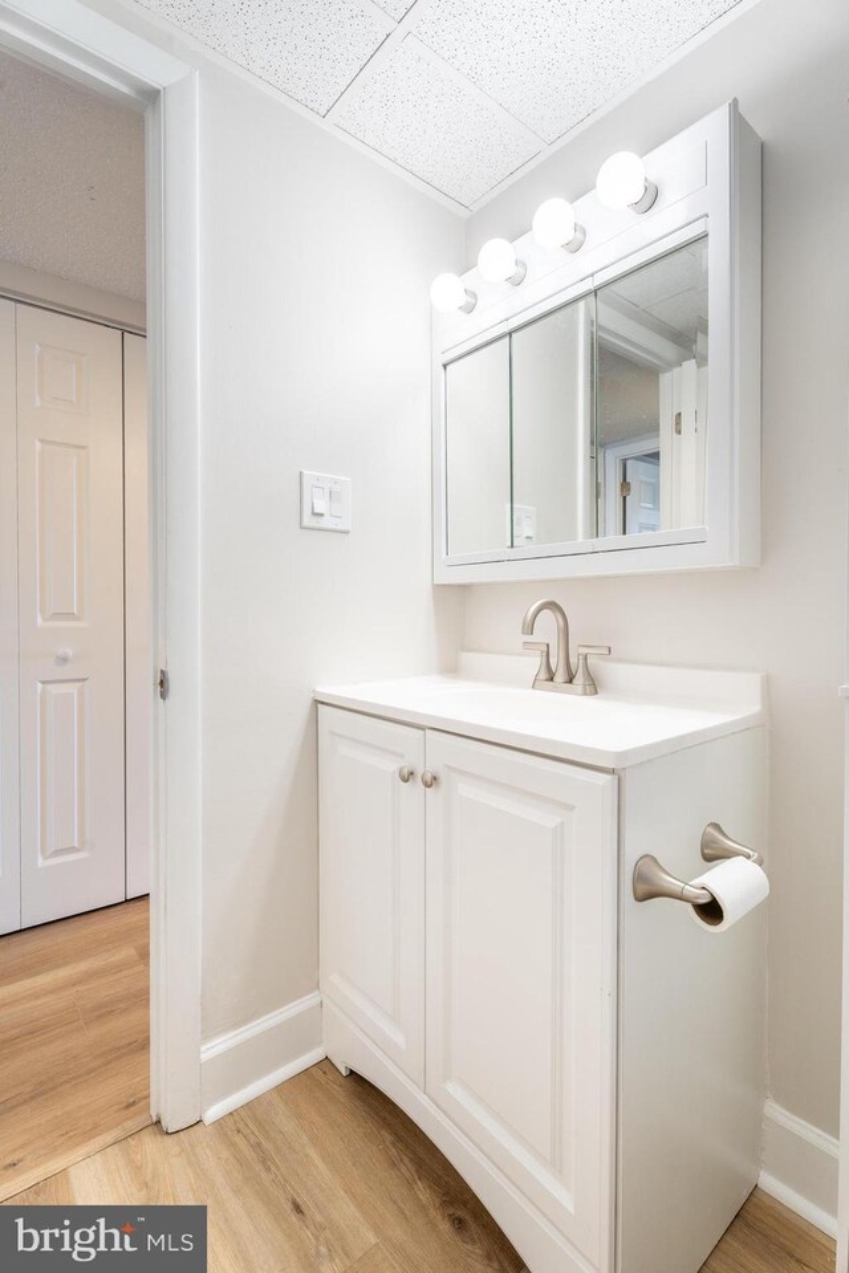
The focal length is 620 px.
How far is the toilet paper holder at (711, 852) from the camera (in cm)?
81.0
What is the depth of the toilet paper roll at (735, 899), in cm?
79.1
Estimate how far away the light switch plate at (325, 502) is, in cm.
141.7
